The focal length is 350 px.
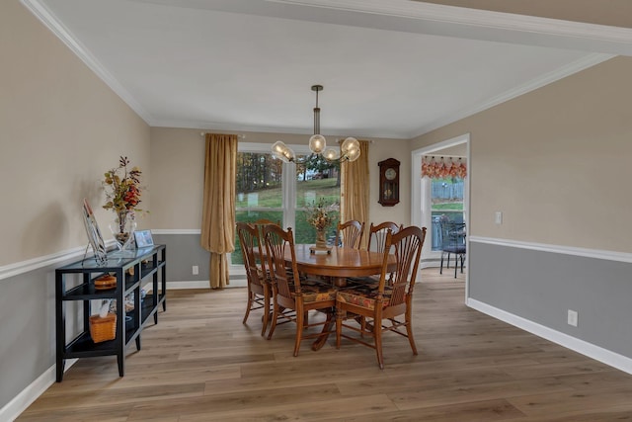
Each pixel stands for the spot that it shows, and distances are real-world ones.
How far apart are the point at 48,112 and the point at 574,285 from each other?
4.20 m

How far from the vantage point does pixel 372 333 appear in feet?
9.64

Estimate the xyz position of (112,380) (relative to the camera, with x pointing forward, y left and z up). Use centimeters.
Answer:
(239, 140, -116)

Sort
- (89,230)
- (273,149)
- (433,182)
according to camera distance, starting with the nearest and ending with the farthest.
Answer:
(89,230), (273,149), (433,182)

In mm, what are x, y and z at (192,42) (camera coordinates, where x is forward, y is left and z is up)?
(2555, 908, 1237)

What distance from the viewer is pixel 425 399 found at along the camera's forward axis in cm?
219

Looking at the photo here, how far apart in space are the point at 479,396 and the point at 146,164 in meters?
4.49

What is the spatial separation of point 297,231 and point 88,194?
311 centimetres

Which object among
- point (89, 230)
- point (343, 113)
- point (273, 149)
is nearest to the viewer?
point (89, 230)

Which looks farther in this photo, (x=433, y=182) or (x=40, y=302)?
(x=433, y=182)

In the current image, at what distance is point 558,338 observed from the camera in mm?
3123

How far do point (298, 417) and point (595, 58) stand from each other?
344 cm

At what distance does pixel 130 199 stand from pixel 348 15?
2.33 m

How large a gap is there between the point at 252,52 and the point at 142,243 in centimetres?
212

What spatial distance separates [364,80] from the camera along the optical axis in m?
3.30

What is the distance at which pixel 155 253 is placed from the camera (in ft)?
11.0

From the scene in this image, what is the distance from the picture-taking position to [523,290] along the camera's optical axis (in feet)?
11.5

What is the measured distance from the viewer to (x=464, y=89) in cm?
357

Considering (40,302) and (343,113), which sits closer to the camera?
(40,302)

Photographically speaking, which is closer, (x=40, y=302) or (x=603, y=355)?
(x=40, y=302)

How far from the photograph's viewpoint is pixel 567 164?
3055 millimetres

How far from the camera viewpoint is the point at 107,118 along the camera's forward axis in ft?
10.7

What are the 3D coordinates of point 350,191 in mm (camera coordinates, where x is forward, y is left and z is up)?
(5391, -527, 305)
